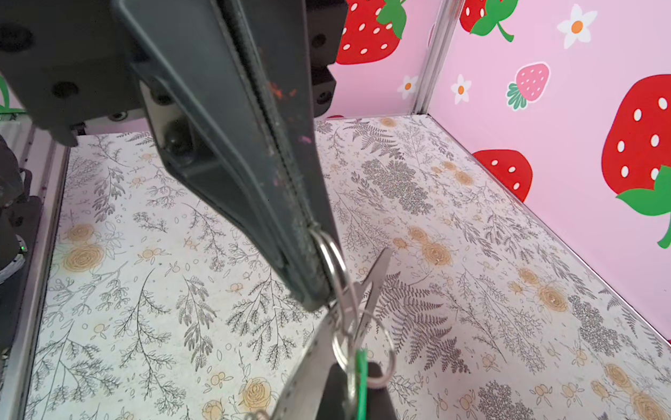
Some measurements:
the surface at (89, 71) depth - 4 inches.
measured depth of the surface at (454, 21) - 30 inches.
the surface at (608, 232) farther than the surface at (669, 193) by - 3 inches.
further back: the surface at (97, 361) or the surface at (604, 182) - The surface at (604, 182).
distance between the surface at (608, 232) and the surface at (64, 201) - 31 inches.
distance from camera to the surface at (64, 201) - 20 inches.
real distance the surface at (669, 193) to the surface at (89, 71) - 26 inches.
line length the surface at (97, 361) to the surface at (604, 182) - 28 inches.
